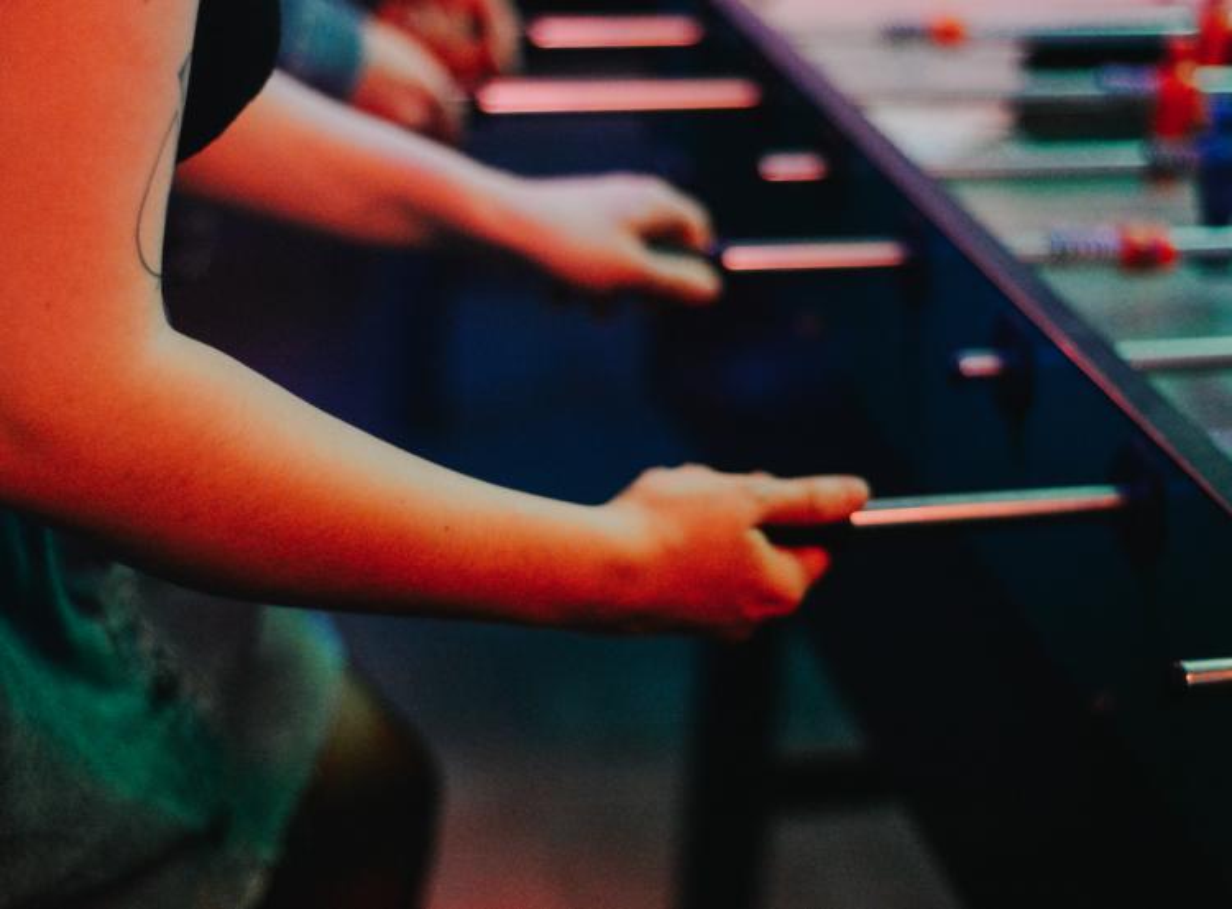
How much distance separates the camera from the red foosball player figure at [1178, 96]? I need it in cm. About 204.9 centimeters
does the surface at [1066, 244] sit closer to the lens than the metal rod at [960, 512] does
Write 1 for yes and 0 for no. 0
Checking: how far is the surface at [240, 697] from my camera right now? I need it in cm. About 162.3 centimeters
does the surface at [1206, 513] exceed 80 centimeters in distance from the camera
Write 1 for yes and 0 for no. 1
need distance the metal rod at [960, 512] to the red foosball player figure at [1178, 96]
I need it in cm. About 84.8 centimeters
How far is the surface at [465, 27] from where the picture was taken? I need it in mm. About 2149 millimeters
